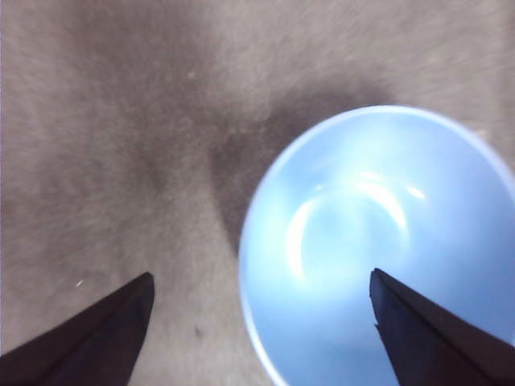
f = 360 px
The horizontal and vertical correction to target the blue bowl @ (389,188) is 6.6 cm right and 0.5 cm up.
Along the gripper's pointing direction, the blue bowl lies ahead of the fingertips by 7.8 cm.
